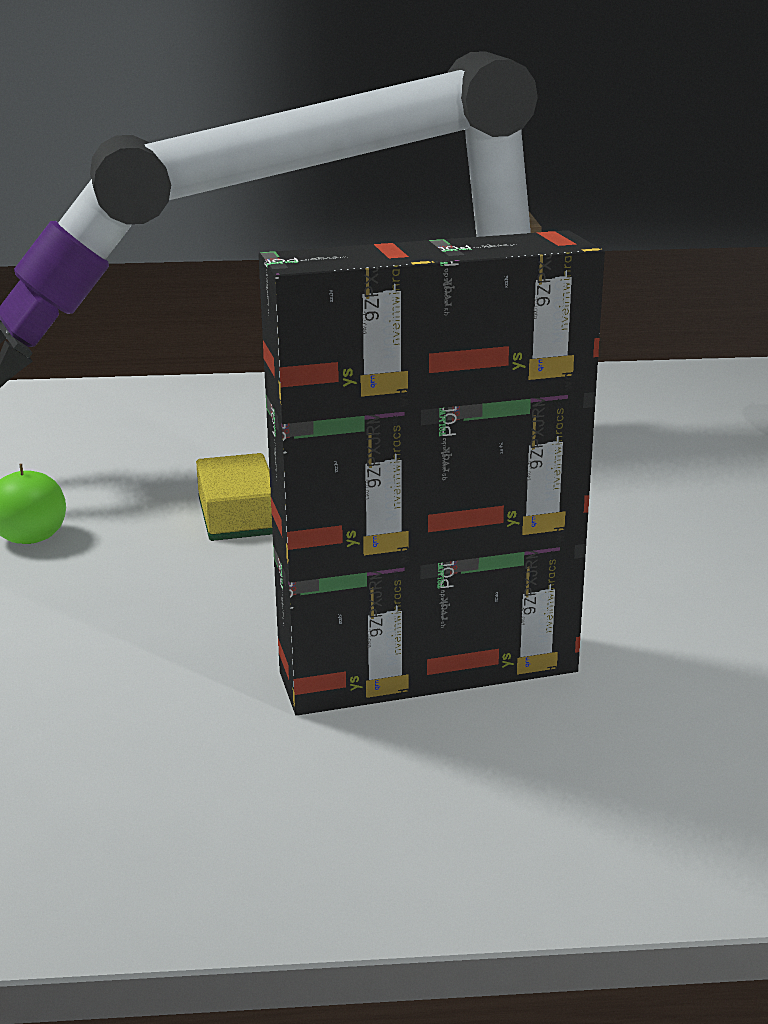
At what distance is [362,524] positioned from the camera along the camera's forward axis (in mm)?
834

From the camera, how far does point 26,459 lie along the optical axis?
4.253 ft

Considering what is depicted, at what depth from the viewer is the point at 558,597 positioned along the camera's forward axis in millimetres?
897

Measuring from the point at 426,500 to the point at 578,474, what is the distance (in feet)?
0.345

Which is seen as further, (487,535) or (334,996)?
(487,535)

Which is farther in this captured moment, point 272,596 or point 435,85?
point 435,85

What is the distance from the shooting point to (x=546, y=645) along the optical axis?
2.989ft

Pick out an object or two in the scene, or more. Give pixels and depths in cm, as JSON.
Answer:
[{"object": "sponge", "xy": [235, 496], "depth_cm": 111.5}]

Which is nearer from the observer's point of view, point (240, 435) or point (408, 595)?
point (408, 595)

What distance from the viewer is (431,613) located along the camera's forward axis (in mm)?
875

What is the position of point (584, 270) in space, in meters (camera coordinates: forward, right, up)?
(0.801, 0.124, 0.149)

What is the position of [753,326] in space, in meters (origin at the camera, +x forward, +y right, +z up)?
(4.475, 1.271, 0.638)

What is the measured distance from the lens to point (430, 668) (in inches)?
35.18

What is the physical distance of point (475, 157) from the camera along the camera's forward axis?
3.894ft

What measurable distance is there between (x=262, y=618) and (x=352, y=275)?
334 mm

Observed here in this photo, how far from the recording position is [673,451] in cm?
130.0

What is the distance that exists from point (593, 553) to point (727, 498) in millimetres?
177

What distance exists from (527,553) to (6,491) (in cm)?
46.9
